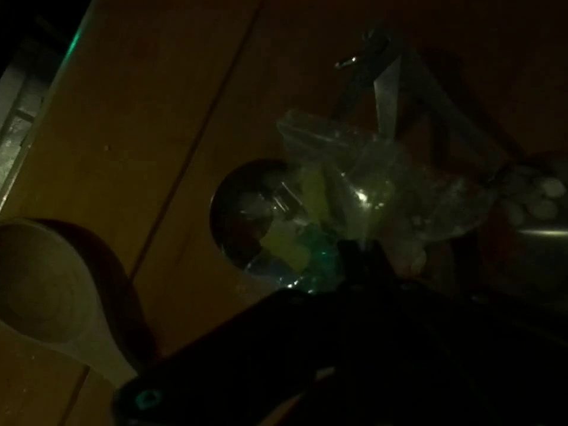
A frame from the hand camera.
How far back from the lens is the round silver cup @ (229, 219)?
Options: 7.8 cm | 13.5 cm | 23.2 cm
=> 23.2 cm
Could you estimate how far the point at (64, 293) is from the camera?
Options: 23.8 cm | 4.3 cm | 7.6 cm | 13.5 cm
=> 23.8 cm
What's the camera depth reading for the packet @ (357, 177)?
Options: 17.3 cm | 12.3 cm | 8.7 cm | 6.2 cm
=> 17.3 cm
